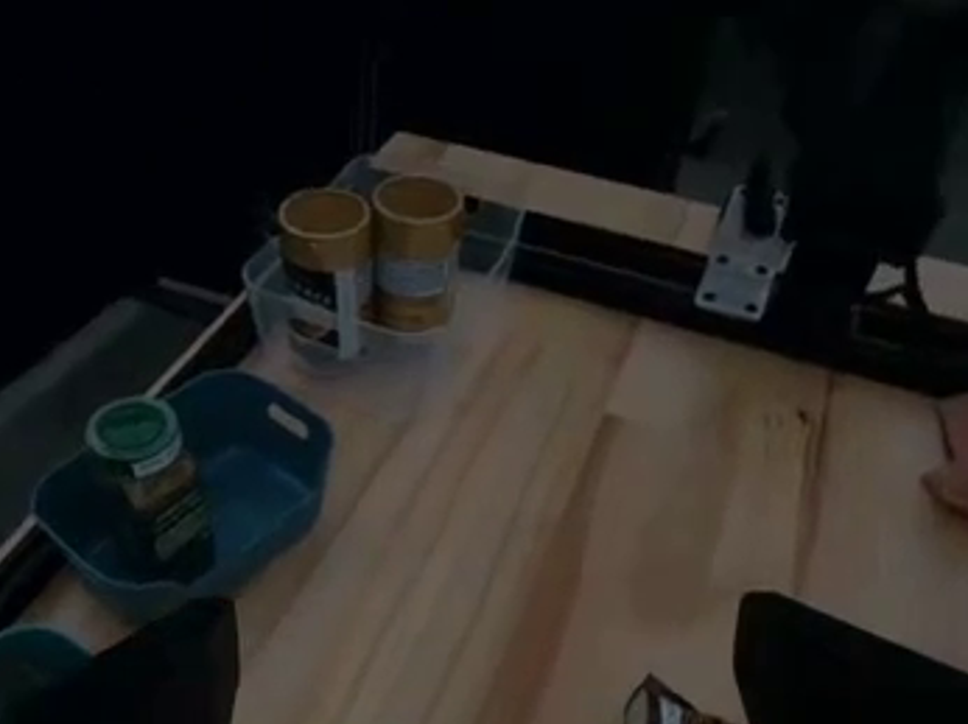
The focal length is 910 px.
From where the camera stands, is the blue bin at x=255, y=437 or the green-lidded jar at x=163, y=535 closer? The green-lidded jar
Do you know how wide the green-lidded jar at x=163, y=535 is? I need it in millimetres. 40 mm
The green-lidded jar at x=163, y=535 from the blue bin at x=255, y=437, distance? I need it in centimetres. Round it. 12 cm
